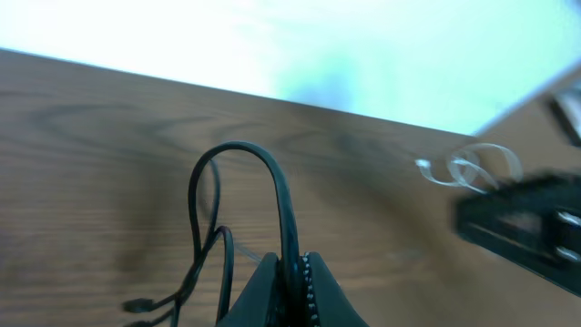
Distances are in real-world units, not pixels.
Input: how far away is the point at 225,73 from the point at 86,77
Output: ~18.8 centimetres
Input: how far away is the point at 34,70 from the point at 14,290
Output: ~26.1 centimetres
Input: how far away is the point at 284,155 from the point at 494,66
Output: ~50.2 centimetres
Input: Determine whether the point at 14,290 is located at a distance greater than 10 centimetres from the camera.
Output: yes
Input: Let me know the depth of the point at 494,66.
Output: Its depth is about 62.1 centimetres.
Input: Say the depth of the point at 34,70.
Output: 36.2 centimetres or so.
